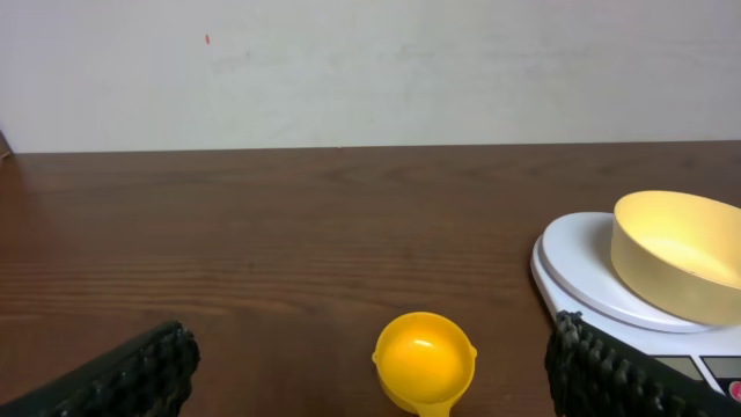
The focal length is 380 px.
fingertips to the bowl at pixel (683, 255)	33 cm
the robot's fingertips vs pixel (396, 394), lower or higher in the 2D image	higher
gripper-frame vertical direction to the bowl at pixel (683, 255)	down
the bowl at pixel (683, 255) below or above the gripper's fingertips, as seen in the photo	above
